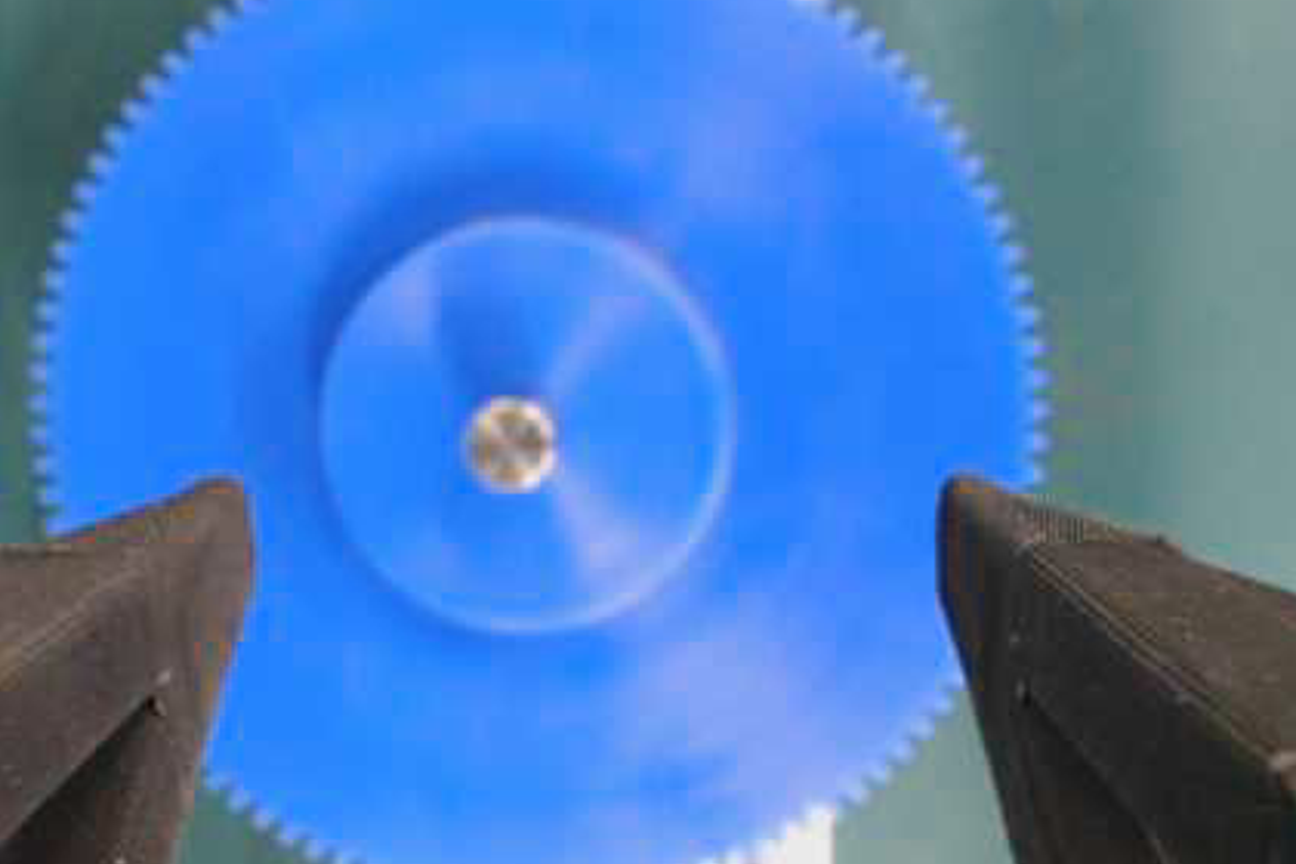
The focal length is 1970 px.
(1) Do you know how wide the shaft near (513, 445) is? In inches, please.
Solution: I'd put it at 0.5 inches.
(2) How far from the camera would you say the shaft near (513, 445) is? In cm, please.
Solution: The shaft near (513, 445) sits about 26.3 centimetres away.
